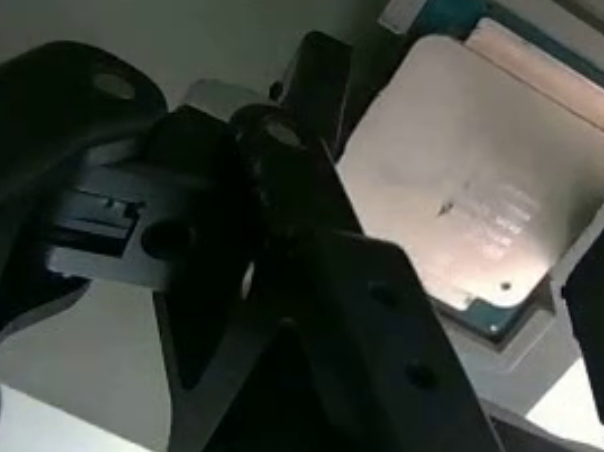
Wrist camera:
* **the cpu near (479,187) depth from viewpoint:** 14.9 centimeters
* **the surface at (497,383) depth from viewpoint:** 18.7 centimeters
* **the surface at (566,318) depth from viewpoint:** 17.6 centimeters
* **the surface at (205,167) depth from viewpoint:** 10.9 centimeters
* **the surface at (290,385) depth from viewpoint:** 8.9 centimeters
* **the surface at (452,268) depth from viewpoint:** 15.9 centimeters
